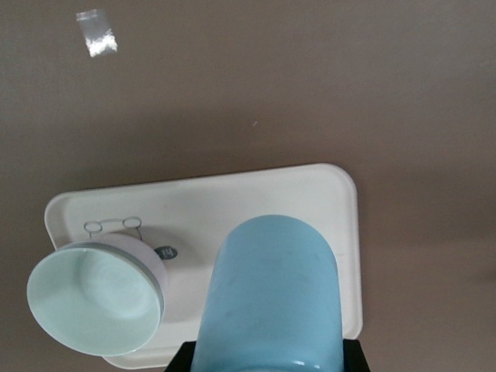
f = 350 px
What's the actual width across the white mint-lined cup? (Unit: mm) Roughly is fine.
119
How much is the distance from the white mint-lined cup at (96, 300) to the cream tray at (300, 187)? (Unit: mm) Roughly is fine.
248
